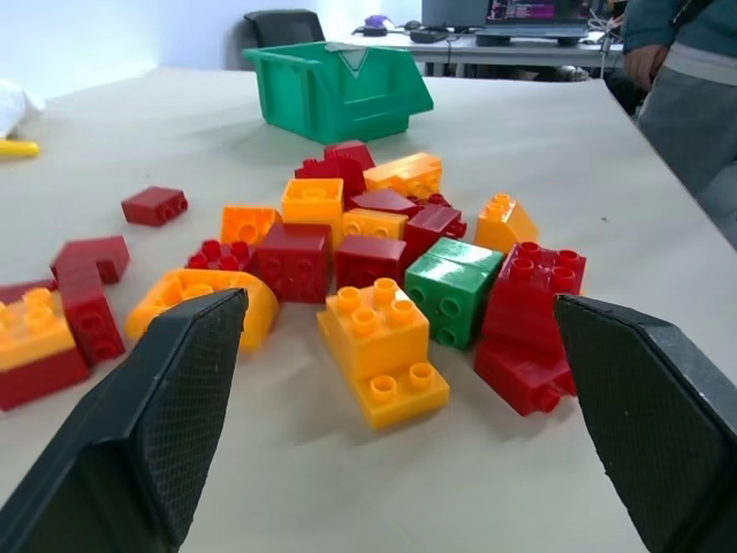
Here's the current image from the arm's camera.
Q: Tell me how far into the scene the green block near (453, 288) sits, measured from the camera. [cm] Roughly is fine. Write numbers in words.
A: eighteen centimetres
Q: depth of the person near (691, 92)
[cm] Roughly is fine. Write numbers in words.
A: ninety centimetres
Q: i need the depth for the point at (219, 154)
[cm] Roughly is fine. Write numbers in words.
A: forty-four centimetres
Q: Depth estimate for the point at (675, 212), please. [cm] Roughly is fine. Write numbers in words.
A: thirty-two centimetres
